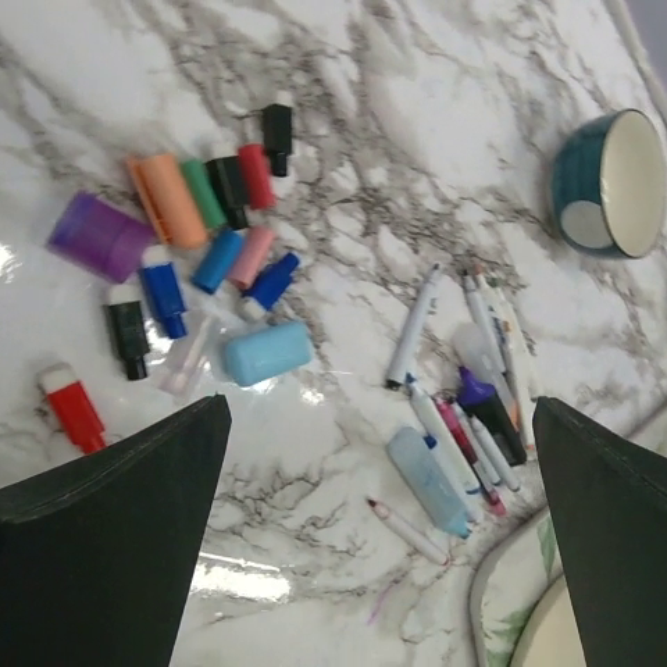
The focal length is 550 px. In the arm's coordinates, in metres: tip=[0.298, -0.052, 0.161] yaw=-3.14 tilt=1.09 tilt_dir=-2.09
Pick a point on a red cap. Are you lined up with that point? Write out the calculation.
Red cap: at (71, 403)
Spot straight below the gripper: (182, 381)
Error right in the picture ≈ -0.047 m
Error up in the picture ≈ -0.006 m
Picture right, in the arm's axes = (cos(yaw), sin(yaw)) = (cos(-3.14), sin(-3.14)) = (-1.000, -0.002)
Picture up, in the arm's axes = (-sin(yaw), cos(yaw)) = (0.002, -1.000)
Move = error right · picture right + error up · picture up = -0.047 · (-1.000, -0.002) + (-0.006) · (0.002, -1.000) = (0.047, 0.006) m
New position = tip + move = (0.298, -0.052) + (0.047, 0.006) = (0.345, -0.046) m
Length of the move = √(0.047² + 0.006²) = 0.047 m
Lined up (within 0.02 m)? 0.047 ≥ 0.02, so no
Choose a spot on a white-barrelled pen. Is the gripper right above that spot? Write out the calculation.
White-barrelled pen: at (392, 520)
Spot straight below the gripper: (182, 381)
Error right in the picture ≈ 0.133 m
Error up in the picture ≈ -0.094 m
Picture right, in the arm's axes = (cos(yaw), sin(yaw)) = (cos(-3.14), sin(-3.14)) = (-1.000, -0.002)
Picture up, in the arm's axes = (-sin(yaw), cos(yaw)) = (0.002, -1.000)
Move = error right · picture right + error up · picture up = 0.133 · (-1.000, -0.002) + (-0.094) · (0.002, -1.000) = (-0.133, 0.094) m
New position = tip + move = (0.298, -0.052) + (-0.133, 0.094) = (0.165, 0.042) m
Length of the move = √((-0.133)² + 0.094²) = 0.163 m
Lined up (within 0.02 m)? 0.163 ≥ 0.02, so no
